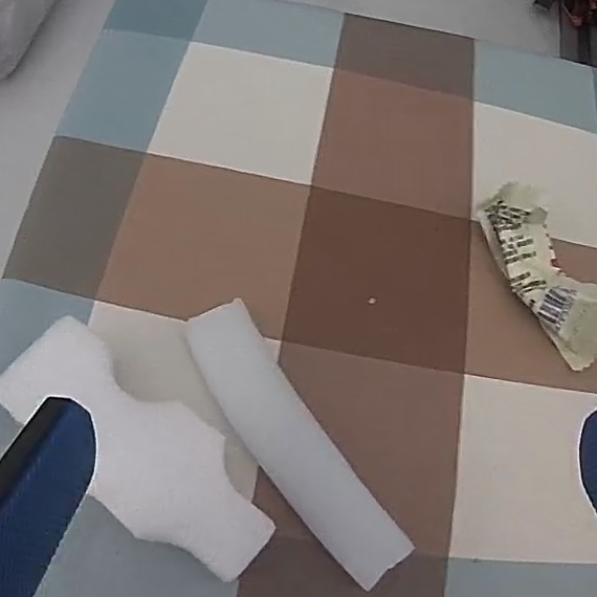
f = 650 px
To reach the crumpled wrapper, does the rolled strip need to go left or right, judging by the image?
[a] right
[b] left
a

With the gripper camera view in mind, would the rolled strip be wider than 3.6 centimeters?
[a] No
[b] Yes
a

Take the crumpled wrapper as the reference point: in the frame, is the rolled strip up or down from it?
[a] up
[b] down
b

